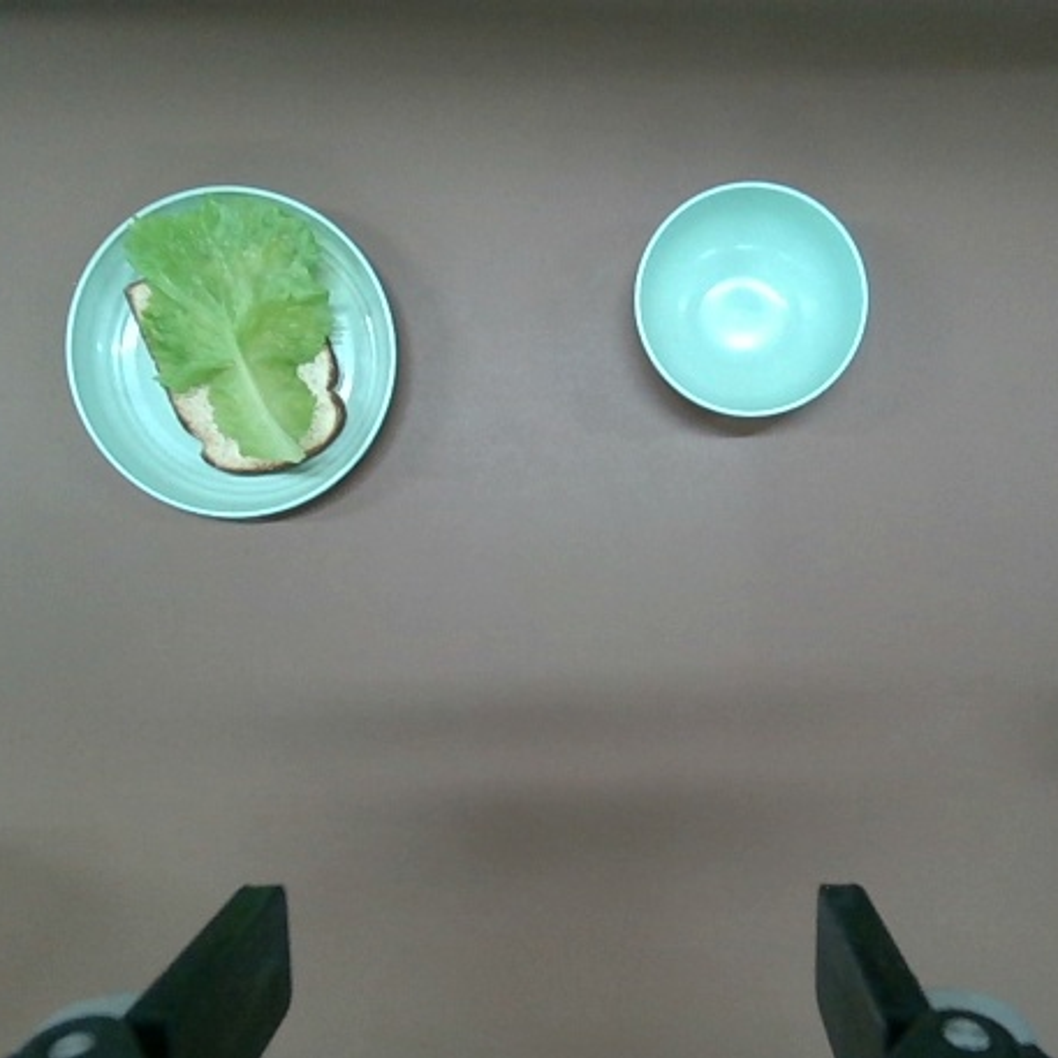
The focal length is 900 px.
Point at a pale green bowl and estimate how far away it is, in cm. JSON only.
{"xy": [751, 283], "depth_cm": 55.5}
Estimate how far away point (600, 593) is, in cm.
57.8
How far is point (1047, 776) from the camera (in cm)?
58.9
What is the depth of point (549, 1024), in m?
0.59
